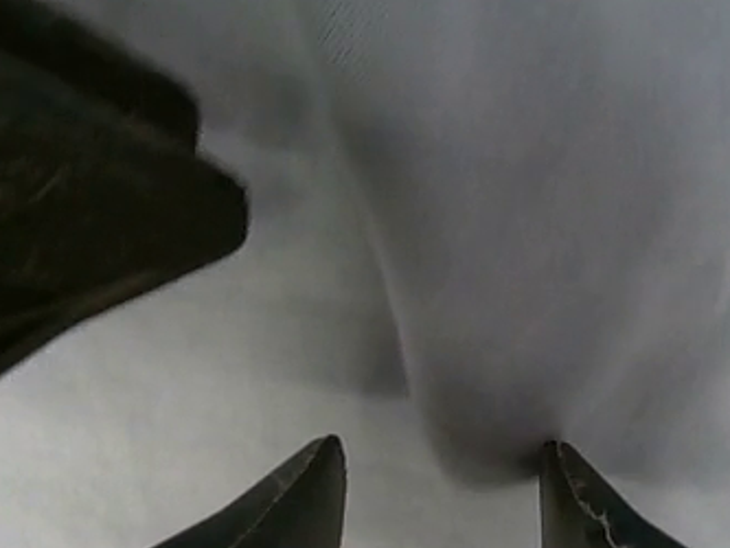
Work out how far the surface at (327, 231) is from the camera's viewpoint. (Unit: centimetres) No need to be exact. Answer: about 15 centimetres
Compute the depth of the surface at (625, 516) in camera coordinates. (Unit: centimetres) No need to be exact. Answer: about 10 centimetres
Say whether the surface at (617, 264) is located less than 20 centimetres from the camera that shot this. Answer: yes
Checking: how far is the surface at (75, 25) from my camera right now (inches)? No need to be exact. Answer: about 5 inches
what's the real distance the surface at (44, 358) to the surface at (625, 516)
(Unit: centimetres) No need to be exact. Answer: about 13 centimetres
